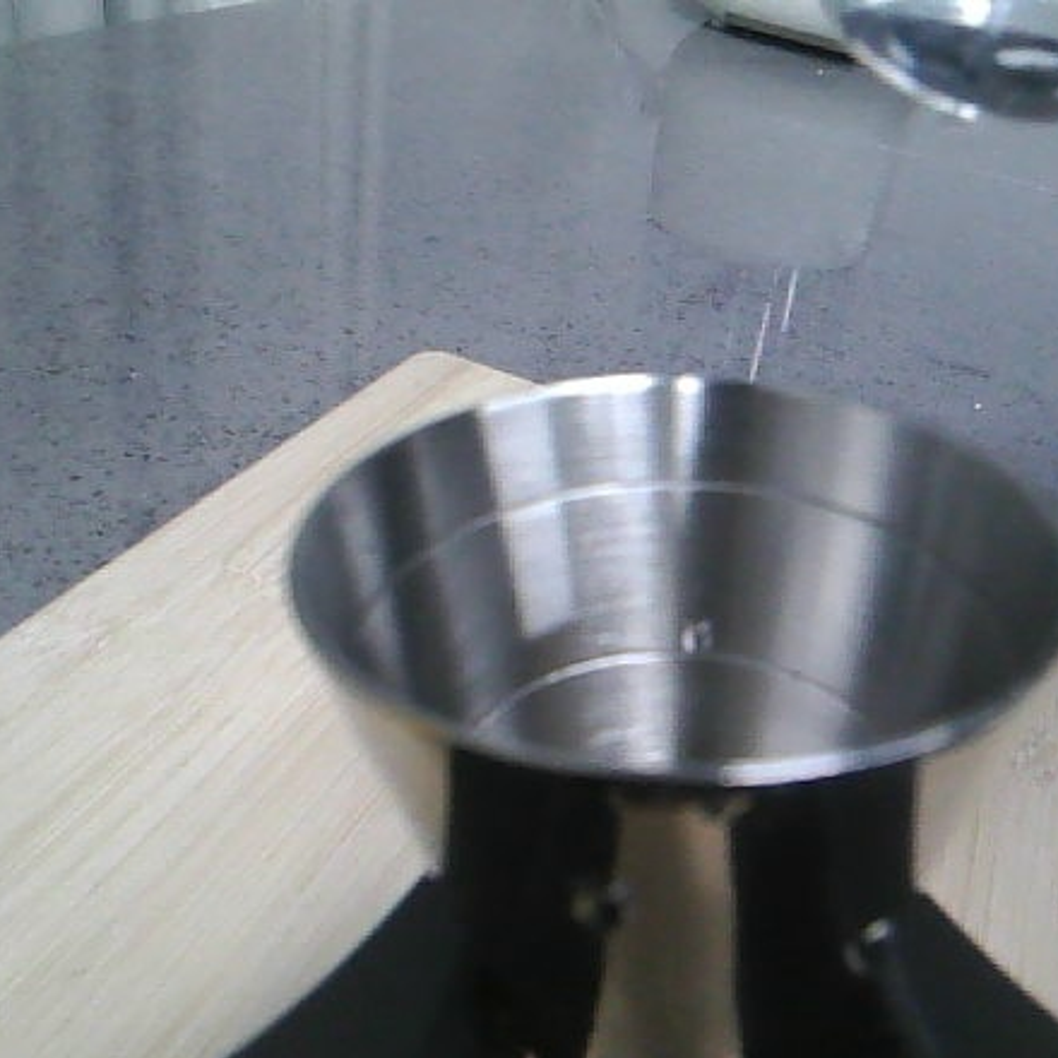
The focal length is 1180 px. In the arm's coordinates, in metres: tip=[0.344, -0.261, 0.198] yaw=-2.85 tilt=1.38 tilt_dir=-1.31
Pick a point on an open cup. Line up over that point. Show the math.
Open cup: at (688, 602)
Spot straight below the gripper: (663, 866)
Error right in the image ≈ -0.001 m
Error up in the image ≈ 0.014 m
Image right, in the arm's axes = (cos(yaw), sin(yaw)) = (cos(-2.85), sin(-2.85)) = (-0.958, -0.287)
Image up, in the arm's axes = (-sin(yaw), cos(yaw)) = (0.287, -0.958)
Move = error right · image right + error up · image up = -0.001 · (-0.958, -0.287) + 0.014 · (0.287, -0.958) = (0.005, -0.013) m
Target = tip + move = (0.344, -0.261) + (0.005, -0.013) = (0.349, -0.274) m
Length of the move = √(0.005² + (-0.013)²) = 0.014 m
Lined up already (within 0.02 m)? 0.014 < 0.02, so yes
